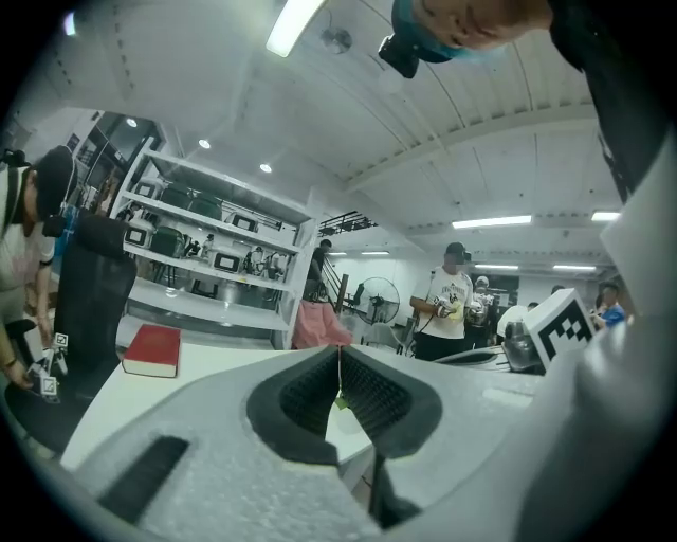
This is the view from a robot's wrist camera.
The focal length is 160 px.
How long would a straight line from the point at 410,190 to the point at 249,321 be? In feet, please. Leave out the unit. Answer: 9.7
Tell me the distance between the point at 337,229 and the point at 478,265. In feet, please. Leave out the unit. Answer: 17.7
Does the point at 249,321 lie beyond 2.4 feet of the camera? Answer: Yes.
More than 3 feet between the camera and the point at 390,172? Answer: Yes.
